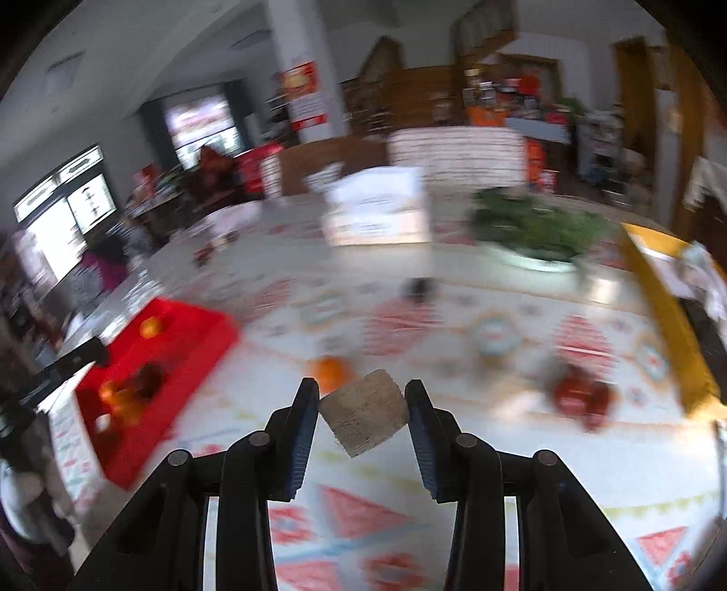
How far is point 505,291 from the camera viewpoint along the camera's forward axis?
268mm

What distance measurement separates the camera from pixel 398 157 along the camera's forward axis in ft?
2.43

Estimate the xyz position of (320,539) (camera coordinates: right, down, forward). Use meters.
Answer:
(-0.025, 0.143, 0.133)

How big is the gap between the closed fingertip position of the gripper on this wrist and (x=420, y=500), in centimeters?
8.9

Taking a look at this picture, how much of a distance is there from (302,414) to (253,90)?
22.564 ft

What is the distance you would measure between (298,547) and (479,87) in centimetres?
293.8

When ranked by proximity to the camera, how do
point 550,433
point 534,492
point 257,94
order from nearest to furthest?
point 534,492 < point 550,433 < point 257,94

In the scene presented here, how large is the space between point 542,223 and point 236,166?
375.3 cm

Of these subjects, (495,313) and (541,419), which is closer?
(541,419)

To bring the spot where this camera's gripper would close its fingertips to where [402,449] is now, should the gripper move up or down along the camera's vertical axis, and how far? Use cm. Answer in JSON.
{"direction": "down", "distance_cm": 5.6}

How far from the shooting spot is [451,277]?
0.30 m

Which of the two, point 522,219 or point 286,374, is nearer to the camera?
point 286,374

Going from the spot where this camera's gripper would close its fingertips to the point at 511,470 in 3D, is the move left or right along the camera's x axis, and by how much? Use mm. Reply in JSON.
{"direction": "right", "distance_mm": 42}

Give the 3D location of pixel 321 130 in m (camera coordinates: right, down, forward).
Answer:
(-0.346, -1.668, 2.121)

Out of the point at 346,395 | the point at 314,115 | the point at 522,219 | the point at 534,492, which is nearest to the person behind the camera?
the point at 534,492

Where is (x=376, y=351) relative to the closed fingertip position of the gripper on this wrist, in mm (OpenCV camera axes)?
(14, -3, 117)

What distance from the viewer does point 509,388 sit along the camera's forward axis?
18.7 centimetres

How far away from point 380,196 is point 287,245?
7.32 inches

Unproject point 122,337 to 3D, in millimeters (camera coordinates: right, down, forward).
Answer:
(-374, 36, 323)

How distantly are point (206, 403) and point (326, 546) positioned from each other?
0.18 metres

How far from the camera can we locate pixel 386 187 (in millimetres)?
359

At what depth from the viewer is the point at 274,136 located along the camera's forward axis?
2.39m

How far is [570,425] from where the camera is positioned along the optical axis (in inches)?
5.82

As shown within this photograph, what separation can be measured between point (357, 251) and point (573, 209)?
0.42 metres

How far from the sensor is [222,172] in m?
2.92

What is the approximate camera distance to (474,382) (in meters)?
0.20

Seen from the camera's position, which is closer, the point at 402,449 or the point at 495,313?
the point at 402,449
